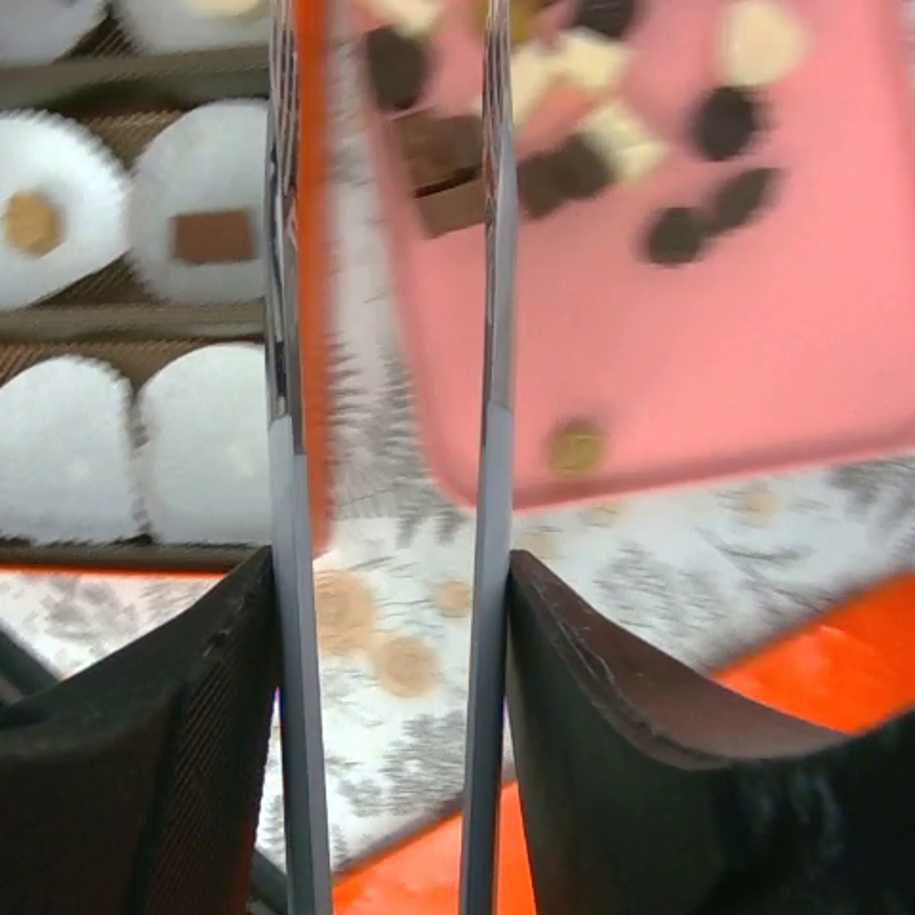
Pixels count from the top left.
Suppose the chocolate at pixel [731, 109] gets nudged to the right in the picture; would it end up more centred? no
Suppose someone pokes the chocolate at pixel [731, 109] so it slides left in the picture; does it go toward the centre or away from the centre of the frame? toward the centre
